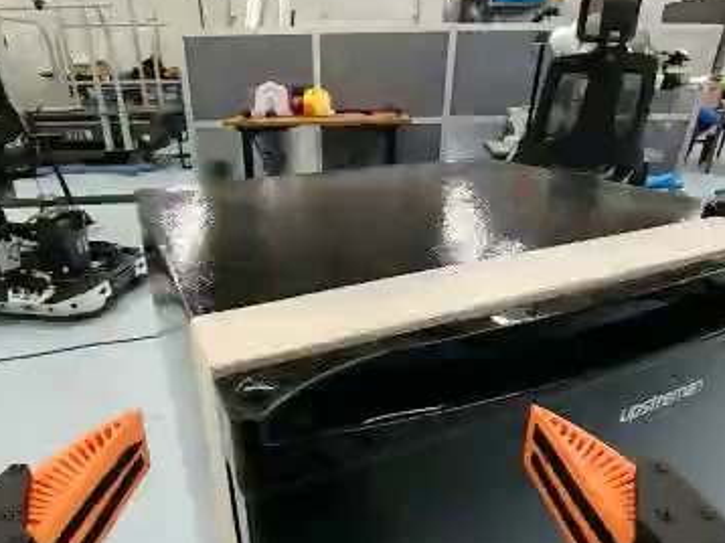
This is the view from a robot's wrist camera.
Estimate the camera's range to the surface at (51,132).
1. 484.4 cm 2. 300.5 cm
1
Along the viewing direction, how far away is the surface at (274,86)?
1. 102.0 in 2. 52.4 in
1
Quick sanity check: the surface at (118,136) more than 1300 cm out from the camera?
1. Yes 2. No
2
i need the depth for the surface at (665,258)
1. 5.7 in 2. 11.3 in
2
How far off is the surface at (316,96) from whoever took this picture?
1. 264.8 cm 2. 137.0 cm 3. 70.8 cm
1
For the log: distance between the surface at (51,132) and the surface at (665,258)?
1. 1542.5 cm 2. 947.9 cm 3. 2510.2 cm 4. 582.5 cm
4
